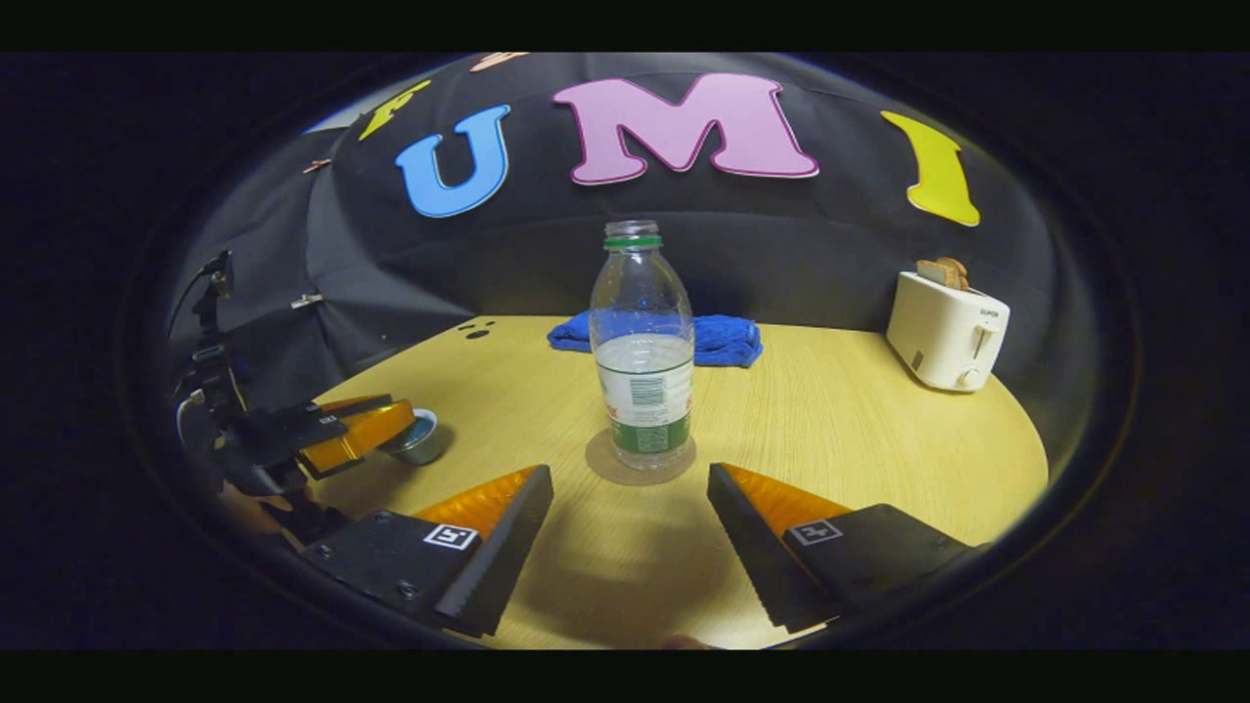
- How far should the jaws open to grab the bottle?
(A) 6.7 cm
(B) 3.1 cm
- (A)
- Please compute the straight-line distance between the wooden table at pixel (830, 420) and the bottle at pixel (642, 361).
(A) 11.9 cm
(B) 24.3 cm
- (B)
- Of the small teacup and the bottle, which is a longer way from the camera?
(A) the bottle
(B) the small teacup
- (B)
